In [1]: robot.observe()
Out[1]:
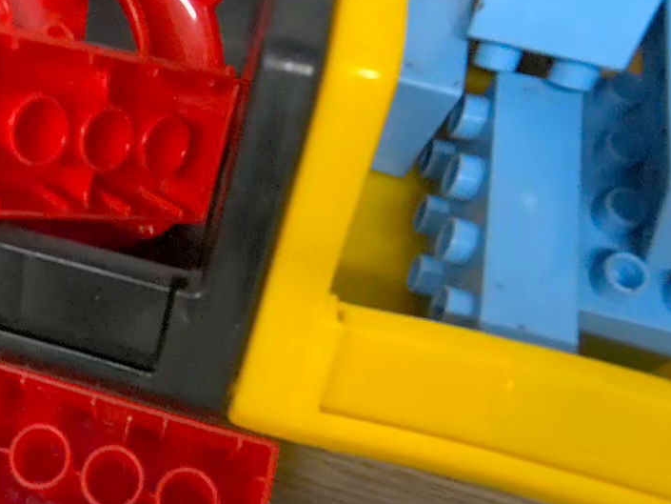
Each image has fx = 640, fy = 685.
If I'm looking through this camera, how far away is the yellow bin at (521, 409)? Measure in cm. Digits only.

13.4

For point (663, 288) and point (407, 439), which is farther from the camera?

point (663, 288)

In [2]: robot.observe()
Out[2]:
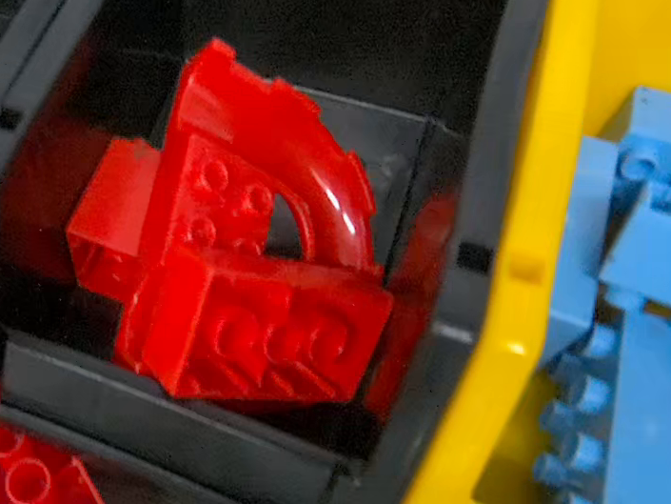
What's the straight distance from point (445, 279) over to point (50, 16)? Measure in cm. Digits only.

12.4

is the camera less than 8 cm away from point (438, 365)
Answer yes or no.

no

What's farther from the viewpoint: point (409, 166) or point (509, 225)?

point (409, 166)

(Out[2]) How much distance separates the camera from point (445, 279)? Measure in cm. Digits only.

15.1

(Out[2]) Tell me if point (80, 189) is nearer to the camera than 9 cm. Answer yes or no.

no

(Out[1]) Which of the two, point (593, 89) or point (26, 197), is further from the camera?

point (593, 89)

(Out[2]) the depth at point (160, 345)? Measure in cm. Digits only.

16.2

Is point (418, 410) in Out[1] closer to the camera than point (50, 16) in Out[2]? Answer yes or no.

yes

